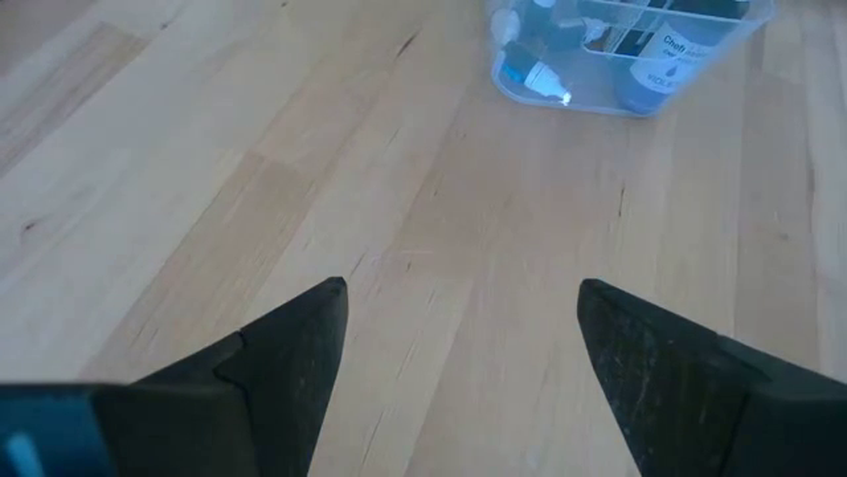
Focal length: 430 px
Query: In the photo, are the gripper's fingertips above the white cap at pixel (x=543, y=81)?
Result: No.
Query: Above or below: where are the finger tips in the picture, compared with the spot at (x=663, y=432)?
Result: Above.
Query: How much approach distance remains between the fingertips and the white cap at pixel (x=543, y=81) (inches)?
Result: 7.4 in.
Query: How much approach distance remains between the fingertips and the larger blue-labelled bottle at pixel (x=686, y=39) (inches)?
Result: 6.1 in.
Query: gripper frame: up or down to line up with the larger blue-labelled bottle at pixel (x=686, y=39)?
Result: Up.
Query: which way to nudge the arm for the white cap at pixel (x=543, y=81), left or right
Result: Right.
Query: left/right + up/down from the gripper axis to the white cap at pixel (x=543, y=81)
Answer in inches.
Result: Right 2.5 in; up 2.1 in.
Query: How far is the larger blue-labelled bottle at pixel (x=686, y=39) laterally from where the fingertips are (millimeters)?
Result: Right 130 mm.
